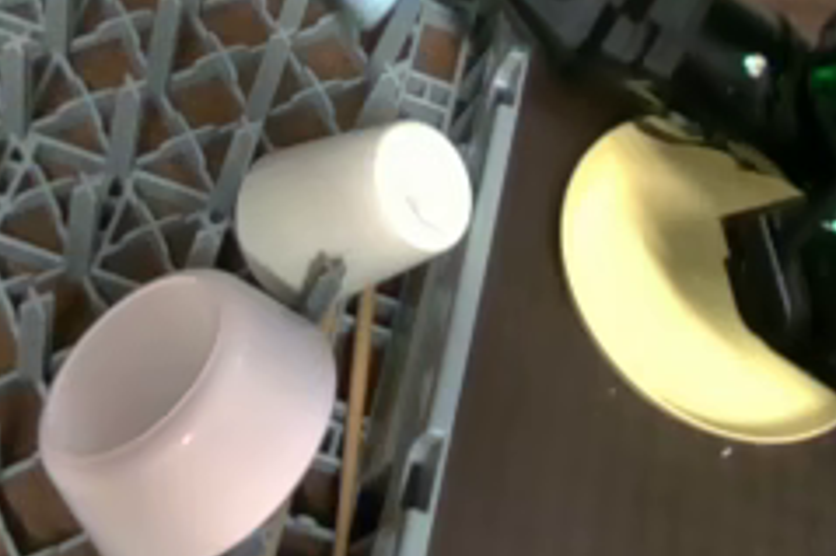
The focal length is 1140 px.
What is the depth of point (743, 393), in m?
0.565
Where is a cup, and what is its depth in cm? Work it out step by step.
Pixel: (187, 407)
Edges: (81, 522), (291, 312)
Apparent span = sqrt((291 - 81)^2 + (522 - 312)^2) = 297 px
Real span ≈ 10.7 cm
Depth = focal length * real span / apparent span = 1140 * 10.7 / 297 = 41.1 cm
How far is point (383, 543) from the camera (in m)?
0.439
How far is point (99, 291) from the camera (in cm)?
52.6
